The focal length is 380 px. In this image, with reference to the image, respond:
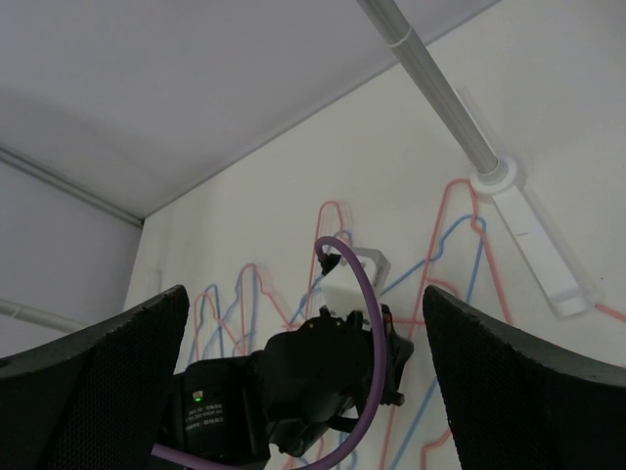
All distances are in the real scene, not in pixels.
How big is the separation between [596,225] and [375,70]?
50.5 centimetres

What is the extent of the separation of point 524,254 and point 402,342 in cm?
16.2

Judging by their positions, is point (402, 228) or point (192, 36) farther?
point (192, 36)

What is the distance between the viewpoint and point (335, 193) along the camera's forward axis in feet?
2.166

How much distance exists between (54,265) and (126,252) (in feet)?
0.639

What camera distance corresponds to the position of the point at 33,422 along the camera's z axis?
6.5 centimetres

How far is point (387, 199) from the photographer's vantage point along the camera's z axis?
0.583 metres

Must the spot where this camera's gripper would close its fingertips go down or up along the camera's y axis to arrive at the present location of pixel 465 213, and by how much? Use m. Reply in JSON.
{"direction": "up", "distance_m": 0.051}

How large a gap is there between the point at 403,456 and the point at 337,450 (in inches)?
8.22

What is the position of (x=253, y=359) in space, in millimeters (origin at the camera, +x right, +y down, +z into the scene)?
(-50, 102, 321)

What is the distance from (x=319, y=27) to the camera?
0.683m

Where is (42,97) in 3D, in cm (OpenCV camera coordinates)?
(-56.0, -29.1, 78.4)

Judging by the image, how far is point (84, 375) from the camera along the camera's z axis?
0.079 m

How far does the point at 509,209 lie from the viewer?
0.440 m

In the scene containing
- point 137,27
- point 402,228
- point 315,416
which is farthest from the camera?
point 137,27

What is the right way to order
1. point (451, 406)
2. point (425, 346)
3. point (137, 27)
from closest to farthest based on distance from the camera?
point (451, 406) → point (425, 346) → point (137, 27)

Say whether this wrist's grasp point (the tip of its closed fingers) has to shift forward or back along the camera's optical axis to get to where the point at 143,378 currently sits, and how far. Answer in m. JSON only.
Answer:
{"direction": "back", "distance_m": 0.042}

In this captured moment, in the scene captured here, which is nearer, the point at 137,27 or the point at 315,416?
the point at 315,416

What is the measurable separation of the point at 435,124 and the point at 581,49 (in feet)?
0.656

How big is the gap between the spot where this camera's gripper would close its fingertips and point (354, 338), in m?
0.141

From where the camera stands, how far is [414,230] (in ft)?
1.741

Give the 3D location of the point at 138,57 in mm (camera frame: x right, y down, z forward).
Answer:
(-331, -343, 719)

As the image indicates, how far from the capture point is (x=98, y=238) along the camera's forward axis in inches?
40.14

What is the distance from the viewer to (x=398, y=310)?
1.616 ft

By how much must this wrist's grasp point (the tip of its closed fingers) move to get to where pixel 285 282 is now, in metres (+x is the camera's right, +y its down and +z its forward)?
(-0.043, 0.053, 0.490)

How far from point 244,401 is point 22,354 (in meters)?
0.232

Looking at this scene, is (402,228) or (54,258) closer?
(402,228)
